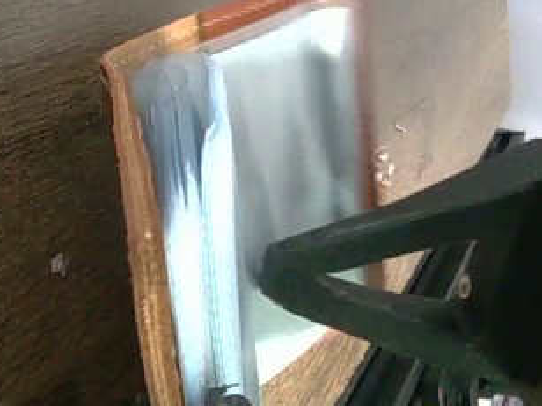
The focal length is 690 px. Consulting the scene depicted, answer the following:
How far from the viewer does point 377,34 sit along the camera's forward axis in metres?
0.303

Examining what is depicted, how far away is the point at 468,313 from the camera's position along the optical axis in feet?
0.641

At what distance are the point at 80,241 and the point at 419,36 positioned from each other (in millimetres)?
271

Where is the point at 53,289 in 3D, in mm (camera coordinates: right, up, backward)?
(-41, -16, -127)

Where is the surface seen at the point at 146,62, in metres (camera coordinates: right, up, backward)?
(-0.021, 0.024, -0.117)

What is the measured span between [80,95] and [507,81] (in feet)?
1.849

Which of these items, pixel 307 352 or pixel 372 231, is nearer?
pixel 372 231

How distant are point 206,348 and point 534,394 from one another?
123mm

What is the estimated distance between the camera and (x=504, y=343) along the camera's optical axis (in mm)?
191

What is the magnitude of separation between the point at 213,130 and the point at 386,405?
240 mm

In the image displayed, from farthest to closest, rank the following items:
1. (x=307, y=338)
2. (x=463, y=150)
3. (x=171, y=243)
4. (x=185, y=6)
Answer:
1. (x=463, y=150)
2. (x=307, y=338)
3. (x=185, y=6)
4. (x=171, y=243)

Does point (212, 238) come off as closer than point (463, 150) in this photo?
Yes

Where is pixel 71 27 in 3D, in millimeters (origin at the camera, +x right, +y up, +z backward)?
(-39, 34, -130)

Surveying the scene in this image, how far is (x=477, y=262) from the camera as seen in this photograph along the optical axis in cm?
18.9

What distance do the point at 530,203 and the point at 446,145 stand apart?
257 millimetres

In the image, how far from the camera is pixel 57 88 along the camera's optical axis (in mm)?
127

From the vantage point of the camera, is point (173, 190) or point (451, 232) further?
point (451, 232)

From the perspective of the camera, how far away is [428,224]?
0.553 ft

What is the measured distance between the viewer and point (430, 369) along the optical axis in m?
0.371

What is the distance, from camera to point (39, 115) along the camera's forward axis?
0.123m

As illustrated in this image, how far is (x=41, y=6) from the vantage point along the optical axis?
0.122 m

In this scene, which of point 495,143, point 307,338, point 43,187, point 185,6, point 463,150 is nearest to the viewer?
point 43,187

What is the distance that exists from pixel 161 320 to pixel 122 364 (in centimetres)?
5.7
